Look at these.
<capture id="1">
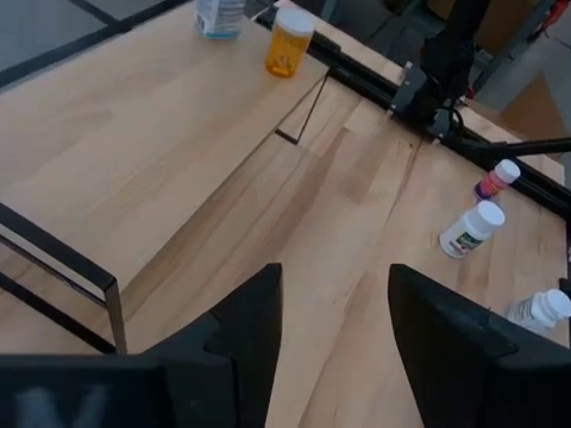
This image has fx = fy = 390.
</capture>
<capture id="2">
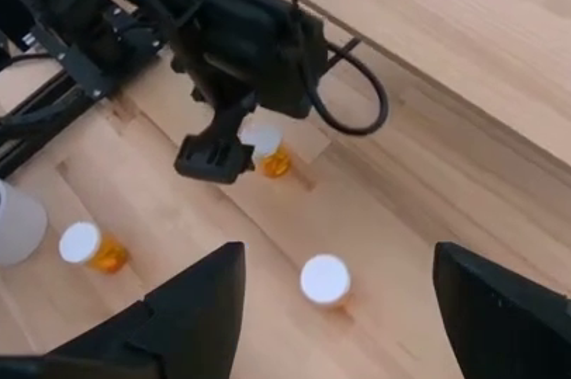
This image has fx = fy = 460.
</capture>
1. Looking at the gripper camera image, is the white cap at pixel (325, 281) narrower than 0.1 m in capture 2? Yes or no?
Yes.
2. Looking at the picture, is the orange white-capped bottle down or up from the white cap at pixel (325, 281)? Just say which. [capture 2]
Up.
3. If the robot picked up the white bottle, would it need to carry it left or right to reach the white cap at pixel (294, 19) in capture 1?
Left.
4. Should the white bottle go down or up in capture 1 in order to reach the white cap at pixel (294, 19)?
Up.
